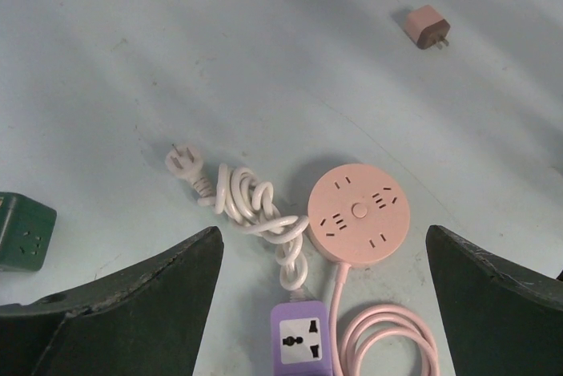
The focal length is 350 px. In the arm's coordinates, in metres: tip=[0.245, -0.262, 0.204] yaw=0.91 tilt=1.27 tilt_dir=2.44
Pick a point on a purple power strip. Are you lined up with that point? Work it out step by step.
Purple power strip: at (300, 332)
Going straight down, the gripper lands at: (304, 285)
Error right in the picture: about -0.002 m
Error up in the picture: about -0.040 m
Picture right, in the arm's axes = (cos(yaw), sin(yaw)) = (cos(0.91), sin(0.91)) = (0.614, 0.790)
Picture up, in the arm's axes = (-sin(yaw), cos(yaw)) = (-0.790, 0.614)
Move = error right * picture right + error up * picture up = -0.002 * (0.614, 0.790) + (-0.040) * (-0.790, 0.614) = (0.030, -0.026) m
Goal = tip + move = (0.245, -0.262) + (0.030, -0.026) = (0.275, -0.288) m
Distance to move = sqrt(0.030^2 + (-0.026)^2) = 0.040 m
Lined up (within 0.02 m)? 0.040 >= 0.02, so no
